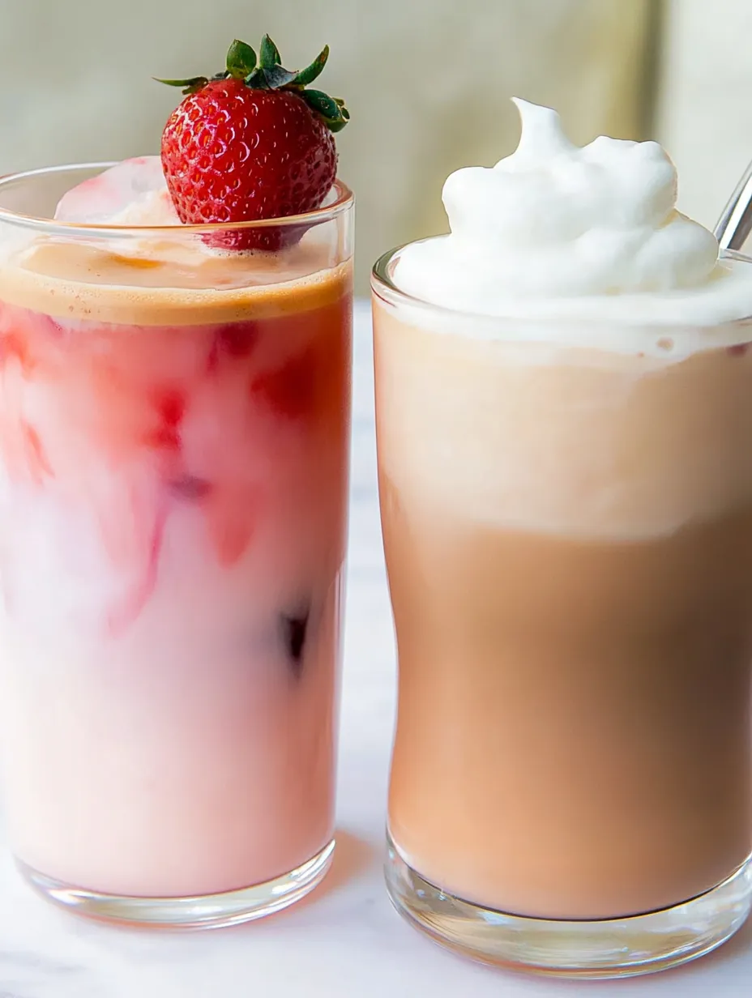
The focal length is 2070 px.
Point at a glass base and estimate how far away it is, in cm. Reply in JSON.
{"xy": [187, 907], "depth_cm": 44.7}
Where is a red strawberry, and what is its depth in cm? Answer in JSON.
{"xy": [252, 147], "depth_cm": 40.3}
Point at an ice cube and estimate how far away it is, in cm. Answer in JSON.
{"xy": [121, 197], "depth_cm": 43.7}
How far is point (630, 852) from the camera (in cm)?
42.6
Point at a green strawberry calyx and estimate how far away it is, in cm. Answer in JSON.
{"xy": [275, 78], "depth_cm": 41.6}
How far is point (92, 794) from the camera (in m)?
0.441
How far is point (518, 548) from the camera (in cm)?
40.7
